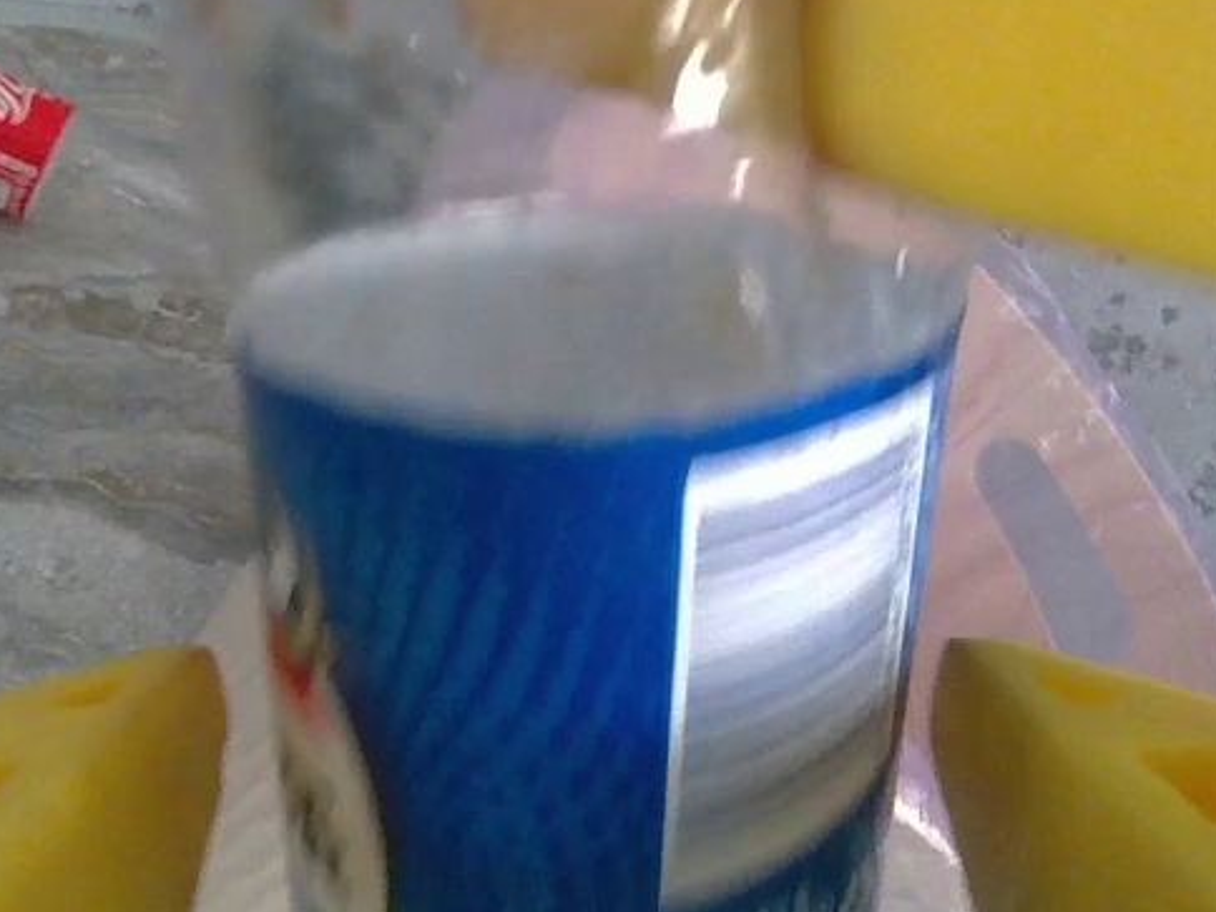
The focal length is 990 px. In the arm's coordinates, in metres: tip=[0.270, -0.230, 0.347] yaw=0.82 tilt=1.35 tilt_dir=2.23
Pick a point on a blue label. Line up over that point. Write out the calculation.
Blue label: pixel (498, 682)
Spot straight below the gripper: (573, 701)
Error right in the picture ≈ -0.020 m
Error up in the picture ≈ -0.013 m
Picture right, in the arm's axes = (cos(yaw), sin(yaw)) = (cos(0.82), sin(0.82)) = (0.682, 0.731)
Picture up, in the arm's axes = (-sin(yaw), cos(yaw)) = (-0.731, 0.682)
Move = error right · picture right + error up · picture up = -0.020 · (0.682, 0.731) + (-0.013) · (-0.731, 0.682) = (-0.004, -0.023) m
Target = tip + move = (0.270, -0.230) + (-0.004, -0.023) = (0.266, -0.253) m
Length of the move = √((-0.004)² + (-0.023)²) = 0.023 m
Lined up before moving (within 0.02 m)? 0.023 ≥ 0.02, so no
